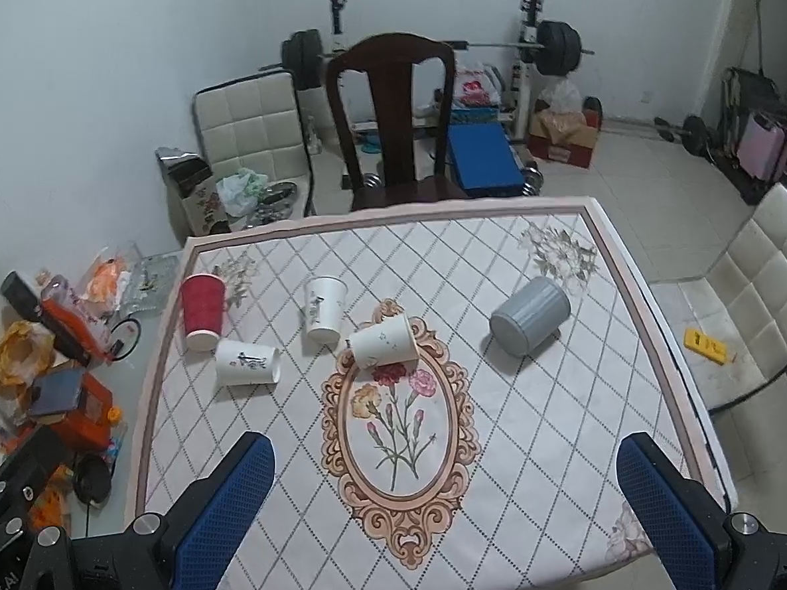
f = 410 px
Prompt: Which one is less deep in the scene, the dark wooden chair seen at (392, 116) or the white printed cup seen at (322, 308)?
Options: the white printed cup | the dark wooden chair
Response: the white printed cup

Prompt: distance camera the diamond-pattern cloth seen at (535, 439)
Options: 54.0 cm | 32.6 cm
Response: 54.0 cm

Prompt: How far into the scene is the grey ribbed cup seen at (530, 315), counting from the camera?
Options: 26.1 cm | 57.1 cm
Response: 57.1 cm

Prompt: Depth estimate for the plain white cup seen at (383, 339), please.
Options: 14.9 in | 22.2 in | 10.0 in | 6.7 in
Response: 22.2 in

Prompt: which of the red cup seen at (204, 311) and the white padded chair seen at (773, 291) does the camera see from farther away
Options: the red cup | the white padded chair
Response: the white padded chair

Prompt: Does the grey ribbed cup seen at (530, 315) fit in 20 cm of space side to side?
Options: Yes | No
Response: Yes

